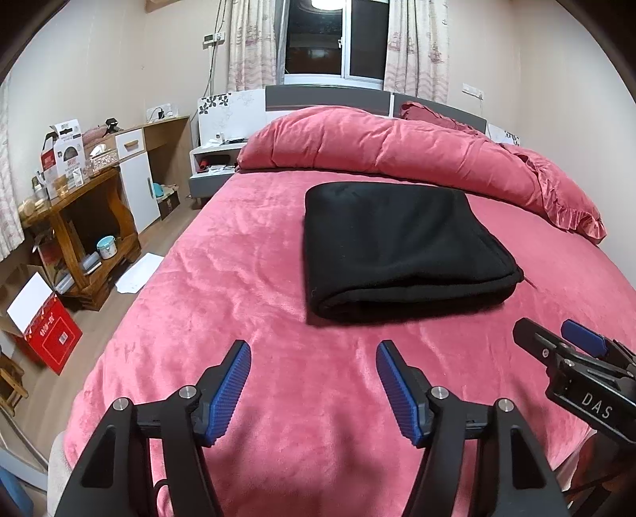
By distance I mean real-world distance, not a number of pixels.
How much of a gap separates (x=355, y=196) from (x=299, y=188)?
0.896 feet

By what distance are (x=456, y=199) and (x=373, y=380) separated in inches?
12.89

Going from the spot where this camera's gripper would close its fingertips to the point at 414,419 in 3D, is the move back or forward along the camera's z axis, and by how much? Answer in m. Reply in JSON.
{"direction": "back", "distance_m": 0.067}

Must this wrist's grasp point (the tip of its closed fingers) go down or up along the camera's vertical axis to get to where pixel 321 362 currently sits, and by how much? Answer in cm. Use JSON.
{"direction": "down", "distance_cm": 4.7}

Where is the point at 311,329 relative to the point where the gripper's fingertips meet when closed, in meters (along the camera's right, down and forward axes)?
(-0.001, 0.021, 0.125)

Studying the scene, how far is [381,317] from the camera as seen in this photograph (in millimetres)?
264

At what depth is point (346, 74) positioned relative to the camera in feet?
4.897

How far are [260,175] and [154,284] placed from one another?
503 millimetres

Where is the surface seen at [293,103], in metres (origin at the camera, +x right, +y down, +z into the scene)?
(-0.145, -1.286, 1.473)

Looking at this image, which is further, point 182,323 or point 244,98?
point 244,98

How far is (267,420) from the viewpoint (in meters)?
0.177

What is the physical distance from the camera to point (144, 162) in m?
1.127

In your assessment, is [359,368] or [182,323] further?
[182,323]

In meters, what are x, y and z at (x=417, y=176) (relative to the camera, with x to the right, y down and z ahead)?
(0.329, -0.315, 0.668)

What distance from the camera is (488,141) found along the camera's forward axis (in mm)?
686

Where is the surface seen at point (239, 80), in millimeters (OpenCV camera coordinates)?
(-559, -1498, 1353)

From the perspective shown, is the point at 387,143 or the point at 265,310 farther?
the point at 387,143

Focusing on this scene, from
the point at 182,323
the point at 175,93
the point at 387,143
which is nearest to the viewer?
the point at 182,323

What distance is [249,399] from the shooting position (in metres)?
0.192

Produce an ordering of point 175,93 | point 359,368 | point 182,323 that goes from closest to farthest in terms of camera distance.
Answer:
point 359,368 → point 182,323 → point 175,93

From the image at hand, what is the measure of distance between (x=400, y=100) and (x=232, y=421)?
209.2 cm

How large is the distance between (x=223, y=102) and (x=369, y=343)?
1.980 metres

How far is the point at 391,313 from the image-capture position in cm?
26.2

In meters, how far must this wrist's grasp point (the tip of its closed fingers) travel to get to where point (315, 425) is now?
0.099

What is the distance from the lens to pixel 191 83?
53.71 inches

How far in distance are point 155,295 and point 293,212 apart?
29.3cm

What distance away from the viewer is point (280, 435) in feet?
0.550
